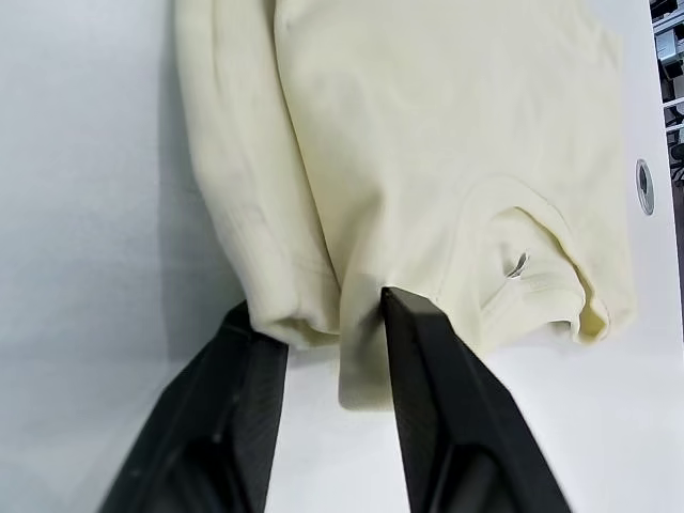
<question>What's the range from the camera to point x=589, y=173?</question>
<answer>The range from the camera to point x=589, y=173 is 23.4 centimeters.</answer>
<question>I'd like the distance from the camera to point x=8, y=361.</question>
<answer>In camera coordinates, point x=8, y=361 has a depth of 7.1 centimeters.</answer>
<question>Say which is more distant from the camera: point x=517, y=196 or point x=71, y=191.</question>
<answer>Of the pair point x=517, y=196 and point x=71, y=191, the one farther out is point x=517, y=196.</answer>
<question>How far is point x=105, y=202 from me, looking through this camera?</question>
<answer>From where the picture was taken, point x=105, y=202 is about 8.0 centimeters away.</answer>
<question>Straight-line distance, point x=71, y=191 to point x=589, y=173?</question>
<answer>The Euclidean distance from point x=71, y=191 to point x=589, y=173 measures 29.5 centimeters.</answer>
